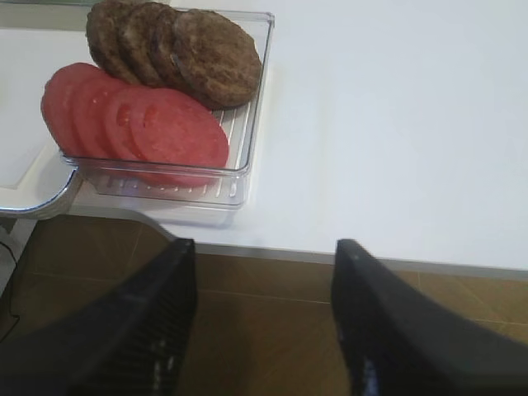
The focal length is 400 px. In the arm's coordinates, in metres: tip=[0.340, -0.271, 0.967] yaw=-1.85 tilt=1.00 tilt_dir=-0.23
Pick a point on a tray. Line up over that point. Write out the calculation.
Tray: pixel (112, 176)
Spot straight below the gripper: (279, 371)
Offset right in the image ≈ -0.121 m
Offset up in the image ≈ 0.127 m
Image right, in the arm's axes = (cos(yaw), sin(yaw)) = (cos(-1.85), sin(-1.85)) = (-0.276, -0.961)
Image up, in the arm's axes = (-sin(yaw), cos(yaw)) = (0.961, -0.276)
Move = offset right * image right + offset up * image up = -0.121 * (-0.276, -0.961) + 0.127 * (0.961, -0.276) = (0.155, 0.081) m
Goal = tip + move = (0.340, -0.271) + (0.155, 0.081) = (0.495, -0.190) m
Distance to move = sqrt(0.155^2 + 0.081^2) = 0.175 m
Lined up before the move (within 0.02 m)? 0.175 >= 0.02, so no
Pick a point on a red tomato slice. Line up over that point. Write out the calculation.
Red tomato slice: pixel (55, 102)
Spot straight below the gripper: (279, 371)
Offset right in the image ≈ -0.148 m
Offset up in the image ≈ 0.155 m
Image right, in the arm's axes = (cos(yaw), sin(yaw)) = (cos(-1.85), sin(-1.85)) = (-0.276, -0.961)
Image up, in the arm's axes = (-sin(yaw), cos(yaw)) = (0.961, -0.276)
Move = offset right * image right + offset up * image up = -0.148 * (-0.276, -0.961) + 0.155 * (0.961, -0.276) = (0.190, 0.099) m
Goal = tip + move = (0.340, -0.271) + (0.190, 0.099) = (0.530, -0.172) m
Distance to move = sqrt(0.190^2 + 0.099^2) = 0.214 m
Lined up before the move (within 0.02 m)? 0.214 >= 0.02, so no
